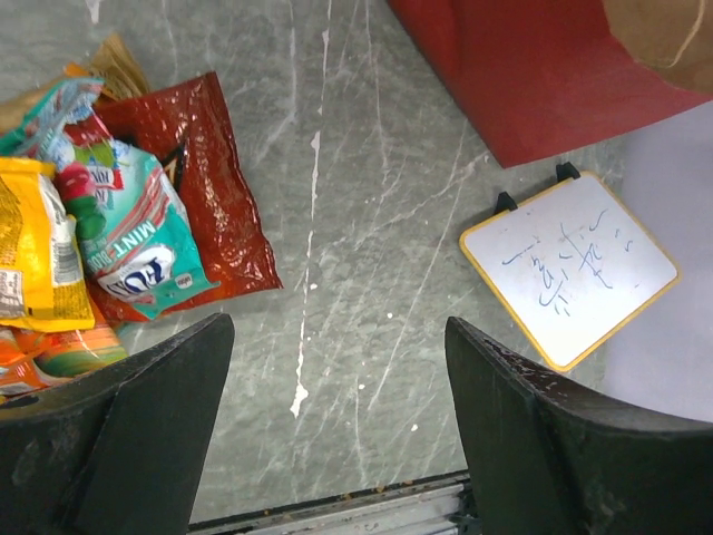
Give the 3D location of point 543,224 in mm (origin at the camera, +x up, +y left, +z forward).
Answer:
(65, -265, 614)

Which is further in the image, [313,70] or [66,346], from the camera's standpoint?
[313,70]

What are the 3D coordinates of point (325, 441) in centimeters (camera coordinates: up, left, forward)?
(-20.5, 3.5, 52.1)

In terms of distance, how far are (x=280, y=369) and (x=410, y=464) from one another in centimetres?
23.8

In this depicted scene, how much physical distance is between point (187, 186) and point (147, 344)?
0.179 metres

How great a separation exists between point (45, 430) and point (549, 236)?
635 mm

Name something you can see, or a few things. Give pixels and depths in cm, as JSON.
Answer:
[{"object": "teal-and-white packet", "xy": [139, 240], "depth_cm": 29.9}, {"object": "yellow packet", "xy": [39, 262], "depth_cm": 27.7}, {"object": "orange packet", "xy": [61, 346], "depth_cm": 32.1}, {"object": "dark red foil bag", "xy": [212, 190], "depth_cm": 33.7}]

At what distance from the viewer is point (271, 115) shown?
46.8 cm

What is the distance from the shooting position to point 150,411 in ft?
0.296

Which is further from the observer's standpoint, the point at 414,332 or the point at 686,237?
the point at 686,237

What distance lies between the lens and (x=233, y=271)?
0.364 m

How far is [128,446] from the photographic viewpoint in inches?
3.22

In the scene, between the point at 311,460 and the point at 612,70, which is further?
the point at 311,460

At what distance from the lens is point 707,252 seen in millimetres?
707

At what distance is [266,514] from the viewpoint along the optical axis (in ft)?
1.615

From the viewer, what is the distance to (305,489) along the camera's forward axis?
511mm

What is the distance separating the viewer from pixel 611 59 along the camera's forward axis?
1.194ft

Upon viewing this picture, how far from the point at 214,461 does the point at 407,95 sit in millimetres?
484
